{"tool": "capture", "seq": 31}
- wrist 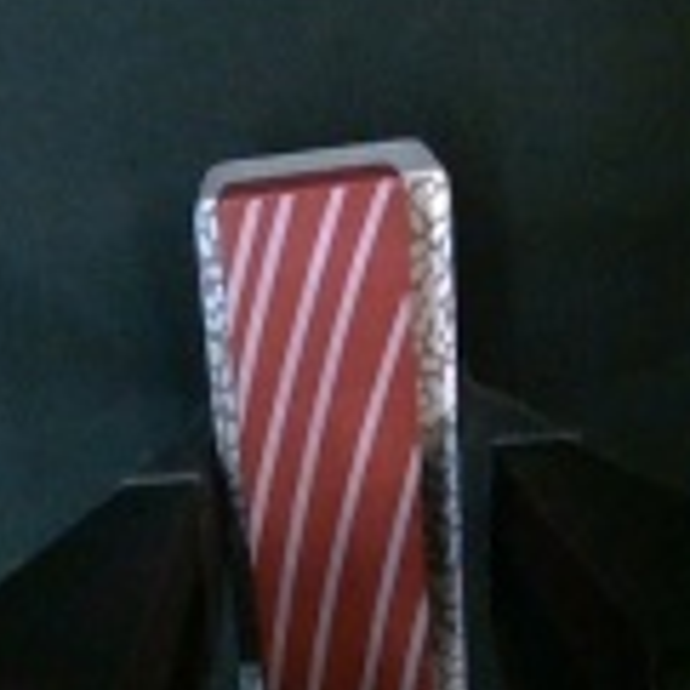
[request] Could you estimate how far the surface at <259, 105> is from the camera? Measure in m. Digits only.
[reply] 0.141
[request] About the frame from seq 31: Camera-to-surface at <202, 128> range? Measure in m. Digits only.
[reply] 0.141
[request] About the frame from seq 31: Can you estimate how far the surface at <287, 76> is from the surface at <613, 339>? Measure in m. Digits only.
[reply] 0.064
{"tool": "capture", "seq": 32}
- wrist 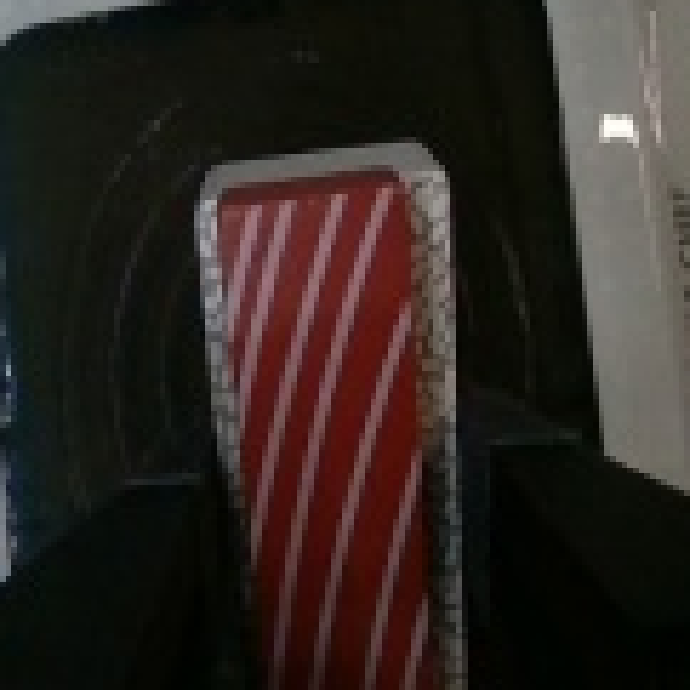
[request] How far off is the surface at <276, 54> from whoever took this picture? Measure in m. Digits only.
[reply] 0.166
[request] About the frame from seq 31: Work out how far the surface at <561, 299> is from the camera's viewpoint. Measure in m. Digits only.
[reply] 0.151
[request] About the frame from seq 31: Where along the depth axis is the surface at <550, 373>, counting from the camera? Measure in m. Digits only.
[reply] 0.154
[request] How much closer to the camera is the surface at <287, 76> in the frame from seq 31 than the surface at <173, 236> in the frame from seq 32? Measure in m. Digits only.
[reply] 0.025
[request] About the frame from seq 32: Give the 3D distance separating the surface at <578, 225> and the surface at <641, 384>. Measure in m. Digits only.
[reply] 0.025
